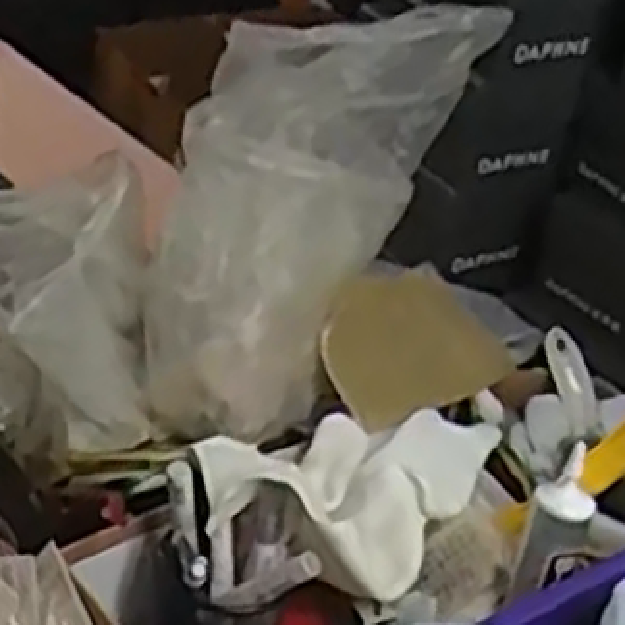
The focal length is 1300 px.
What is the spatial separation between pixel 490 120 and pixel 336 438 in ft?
1.11

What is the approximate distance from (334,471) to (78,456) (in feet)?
0.58

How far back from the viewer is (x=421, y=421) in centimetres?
92.5

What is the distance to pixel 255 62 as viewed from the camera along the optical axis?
0.89 meters

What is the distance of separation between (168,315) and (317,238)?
0.11 metres

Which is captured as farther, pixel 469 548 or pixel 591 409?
pixel 591 409

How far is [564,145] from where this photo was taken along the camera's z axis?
1102 millimetres

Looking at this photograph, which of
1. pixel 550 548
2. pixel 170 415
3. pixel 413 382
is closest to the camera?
pixel 550 548

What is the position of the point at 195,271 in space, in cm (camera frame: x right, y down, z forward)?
(-7.9, -2.8, 87.2)

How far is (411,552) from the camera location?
829 millimetres

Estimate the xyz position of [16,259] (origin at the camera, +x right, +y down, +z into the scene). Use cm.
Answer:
(-20.3, -3.7, 88.1)

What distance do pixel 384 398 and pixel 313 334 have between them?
11.0 centimetres

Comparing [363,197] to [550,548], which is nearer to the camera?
[550,548]

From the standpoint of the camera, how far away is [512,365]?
1.04 metres

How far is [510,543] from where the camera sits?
0.86 meters

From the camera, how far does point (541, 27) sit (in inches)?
40.91

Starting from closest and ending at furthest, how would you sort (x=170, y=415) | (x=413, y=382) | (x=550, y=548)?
(x=550, y=548) < (x=170, y=415) < (x=413, y=382)

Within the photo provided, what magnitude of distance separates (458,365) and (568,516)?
0.768 feet

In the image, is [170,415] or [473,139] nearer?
[170,415]

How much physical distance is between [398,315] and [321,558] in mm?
275

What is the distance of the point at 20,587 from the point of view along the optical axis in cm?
74.1

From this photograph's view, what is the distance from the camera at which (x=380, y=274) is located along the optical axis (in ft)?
3.24

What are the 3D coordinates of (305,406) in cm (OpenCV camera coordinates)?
(-0.5, 6.8, 94.8)
